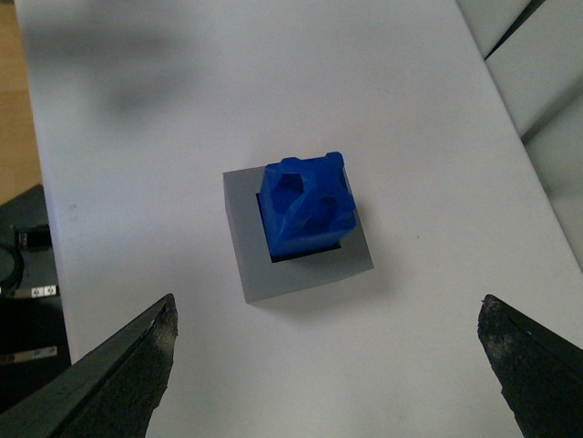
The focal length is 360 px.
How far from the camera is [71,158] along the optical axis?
332 mm

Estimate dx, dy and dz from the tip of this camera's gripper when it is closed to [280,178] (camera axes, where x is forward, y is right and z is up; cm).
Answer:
(10.0, -1.4, 4.7)

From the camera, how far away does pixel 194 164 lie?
0.351 metres

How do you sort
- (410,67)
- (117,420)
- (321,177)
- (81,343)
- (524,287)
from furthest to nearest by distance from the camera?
(410,67), (524,287), (81,343), (321,177), (117,420)

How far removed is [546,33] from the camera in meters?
0.354

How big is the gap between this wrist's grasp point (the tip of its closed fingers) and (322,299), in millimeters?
240

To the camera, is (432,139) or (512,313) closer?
(512,313)

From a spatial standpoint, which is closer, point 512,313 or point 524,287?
point 512,313

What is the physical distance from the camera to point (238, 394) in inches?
11.74

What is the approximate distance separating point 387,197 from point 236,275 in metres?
0.174

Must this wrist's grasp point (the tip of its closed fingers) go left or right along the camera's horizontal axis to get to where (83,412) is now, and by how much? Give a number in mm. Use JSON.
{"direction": "left", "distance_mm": 44}

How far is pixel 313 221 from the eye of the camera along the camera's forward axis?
0.687 feet

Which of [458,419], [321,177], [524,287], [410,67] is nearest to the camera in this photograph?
[321,177]

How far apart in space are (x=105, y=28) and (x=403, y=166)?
0.350 metres

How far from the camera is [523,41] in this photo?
0.385 meters

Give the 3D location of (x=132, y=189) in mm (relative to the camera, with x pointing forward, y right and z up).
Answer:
(333, -147, 31)

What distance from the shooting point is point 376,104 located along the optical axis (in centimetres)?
41.3

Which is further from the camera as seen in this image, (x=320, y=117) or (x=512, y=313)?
(x=320, y=117)

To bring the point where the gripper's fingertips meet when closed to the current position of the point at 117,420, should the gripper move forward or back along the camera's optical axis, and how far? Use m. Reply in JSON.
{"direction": "back", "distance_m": 0.029}

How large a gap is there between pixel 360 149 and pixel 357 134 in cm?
1.8

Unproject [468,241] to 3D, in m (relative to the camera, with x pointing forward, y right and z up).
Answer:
(0.382, 0.187, -0.019)

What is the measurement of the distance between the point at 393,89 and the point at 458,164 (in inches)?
4.54

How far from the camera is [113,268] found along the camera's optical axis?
0.310 m

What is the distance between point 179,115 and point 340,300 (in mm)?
242

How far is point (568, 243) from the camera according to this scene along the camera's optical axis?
407mm

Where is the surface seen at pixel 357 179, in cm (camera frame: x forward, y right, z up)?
(37.7, 6.8, 4.6)

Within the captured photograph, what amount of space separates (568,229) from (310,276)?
33.5 cm
